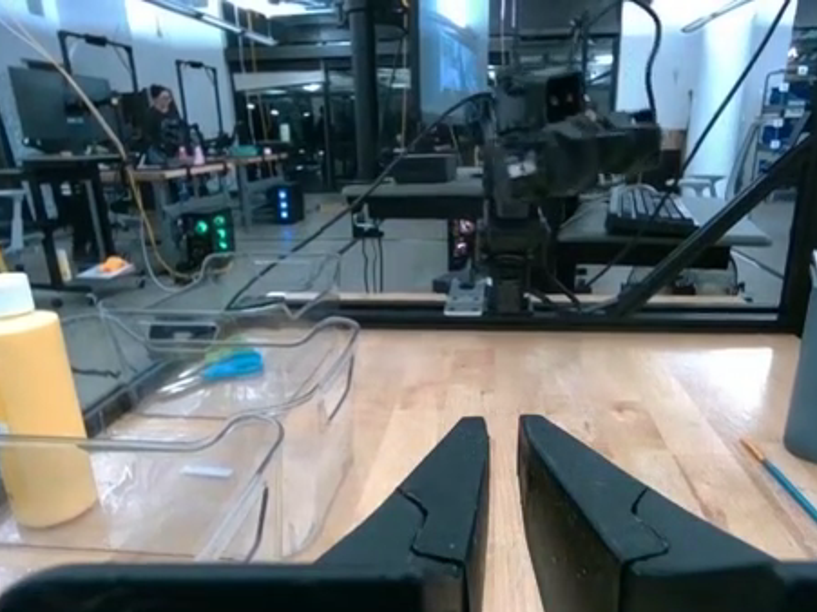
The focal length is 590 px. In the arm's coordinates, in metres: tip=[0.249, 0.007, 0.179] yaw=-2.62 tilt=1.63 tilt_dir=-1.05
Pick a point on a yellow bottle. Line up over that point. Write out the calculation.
Yellow bottle: at (15, 344)
Where the gripper would land: below the image
Error right in the image ≈ -0.276 m
Error up in the image ≈ 0.240 m
Image right, in the arm's axes = (cos(yaw), sin(yaw)) = (cos(-2.62), sin(-2.62)) = (-0.867, -0.498)
Image up, in the arm's axes = (-sin(yaw), cos(yaw)) = (0.498, -0.867)
Move = error right × image right + error up × image up = -0.276 × (-0.867, -0.498) + 0.240 × (0.498, -0.867) = (0.359, -0.071) m
Goal = tip + move = (0.249, 0.007) + (0.359, -0.071) = (0.608, -0.064) m
Length of the move = √(0.359² + (-0.071)²) = 0.366 m
Lined up to begin with (within 0.02 m)? 0.366 ≥ 0.02, so no
